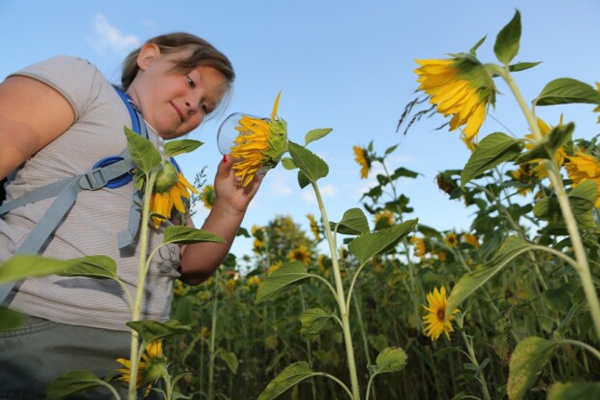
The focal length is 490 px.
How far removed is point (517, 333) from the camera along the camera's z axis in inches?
70.6

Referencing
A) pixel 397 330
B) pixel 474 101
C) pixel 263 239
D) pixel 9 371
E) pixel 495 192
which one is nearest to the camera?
pixel 474 101

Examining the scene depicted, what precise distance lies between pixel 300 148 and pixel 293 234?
18707 millimetres

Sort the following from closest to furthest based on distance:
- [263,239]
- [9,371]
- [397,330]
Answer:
1. [9,371]
2. [397,330]
3. [263,239]

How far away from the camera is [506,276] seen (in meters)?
2.87

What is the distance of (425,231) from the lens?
8.04ft

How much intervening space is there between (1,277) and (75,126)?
3.81 feet

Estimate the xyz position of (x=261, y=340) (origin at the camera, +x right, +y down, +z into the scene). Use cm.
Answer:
(-23, 85, 296)

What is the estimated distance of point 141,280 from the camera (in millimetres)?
867

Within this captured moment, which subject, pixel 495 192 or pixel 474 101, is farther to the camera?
pixel 495 192

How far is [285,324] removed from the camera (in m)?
3.09

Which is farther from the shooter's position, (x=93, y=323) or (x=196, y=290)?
(x=196, y=290)

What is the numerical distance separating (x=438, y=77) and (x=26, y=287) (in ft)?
3.47

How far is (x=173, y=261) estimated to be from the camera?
157cm

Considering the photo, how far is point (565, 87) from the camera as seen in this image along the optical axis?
2.15 feet

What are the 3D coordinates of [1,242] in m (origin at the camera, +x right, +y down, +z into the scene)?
(-0.74, 0.11, 1.21)

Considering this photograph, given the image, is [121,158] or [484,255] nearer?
[121,158]

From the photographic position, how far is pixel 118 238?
3.80ft

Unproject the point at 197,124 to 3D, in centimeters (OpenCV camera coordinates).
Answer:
(-39, -29, 187)

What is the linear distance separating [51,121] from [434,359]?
6.22 ft

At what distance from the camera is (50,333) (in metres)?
1.19

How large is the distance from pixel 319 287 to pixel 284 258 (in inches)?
18.2

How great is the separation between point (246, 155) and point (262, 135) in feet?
0.20
